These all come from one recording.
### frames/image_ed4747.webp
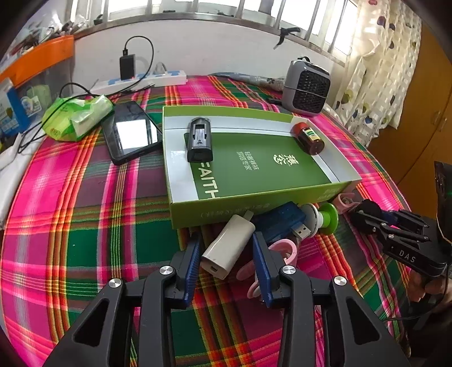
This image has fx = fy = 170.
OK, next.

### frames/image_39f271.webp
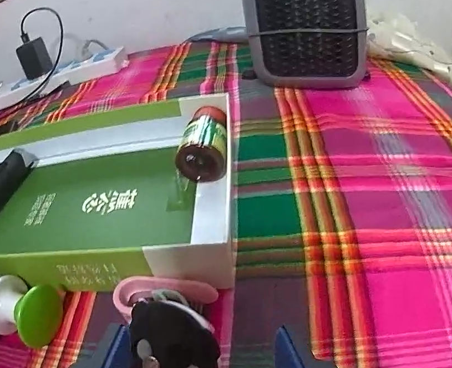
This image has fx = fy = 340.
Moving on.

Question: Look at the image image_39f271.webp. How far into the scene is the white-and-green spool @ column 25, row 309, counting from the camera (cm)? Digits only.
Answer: 13.1

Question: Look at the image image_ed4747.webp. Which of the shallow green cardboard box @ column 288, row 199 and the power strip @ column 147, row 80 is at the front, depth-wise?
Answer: shallow green cardboard box

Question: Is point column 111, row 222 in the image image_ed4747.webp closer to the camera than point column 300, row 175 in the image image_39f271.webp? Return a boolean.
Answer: True

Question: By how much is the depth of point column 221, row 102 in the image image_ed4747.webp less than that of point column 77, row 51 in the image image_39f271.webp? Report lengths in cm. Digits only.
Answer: 28.4

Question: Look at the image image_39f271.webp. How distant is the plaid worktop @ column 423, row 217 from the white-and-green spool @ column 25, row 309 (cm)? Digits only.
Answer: 22.6

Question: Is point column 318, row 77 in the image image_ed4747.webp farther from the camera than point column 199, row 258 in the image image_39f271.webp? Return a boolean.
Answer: True

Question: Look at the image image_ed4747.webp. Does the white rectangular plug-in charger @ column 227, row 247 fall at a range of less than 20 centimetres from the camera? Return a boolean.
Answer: True

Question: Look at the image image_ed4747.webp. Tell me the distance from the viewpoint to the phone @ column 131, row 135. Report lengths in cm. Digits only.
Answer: 19.9

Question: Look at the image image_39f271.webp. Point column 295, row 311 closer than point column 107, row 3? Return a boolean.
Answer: True

